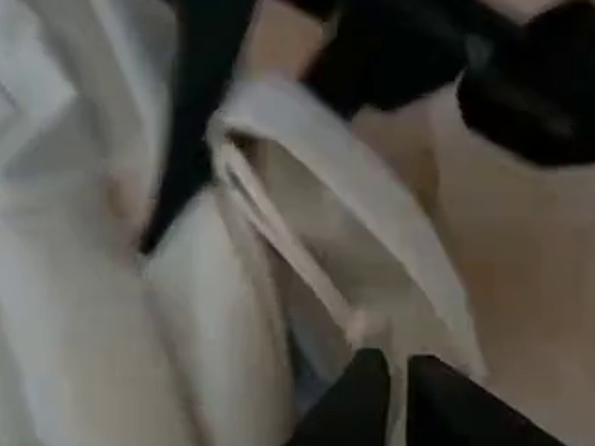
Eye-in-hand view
Please report the distance between the lens and the spot at pixel (104, 321).
[A] 28.2 centimetres [B] 16.1 centimetres [C] 9.2 centimetres
-> B
Which is the more faraway one, the spot at pixel (83, 152) or the spot at pixel (290, 41)?
[A] the spot at pixel (83, 152) [B] the spot at pixel (290, 41)
-> B
What's the depth to the spot at pixel (415, 389)?
[A] 8.3 centimetres [B] 15.7 centimetres
-> A
Of the two, the spot at pixel (220, 233) and the spot at pixel (43, 225), which one is farther back?
[A] the spot at pixel (220, 233) [B] the spot at pixel (43, 225)
-> B
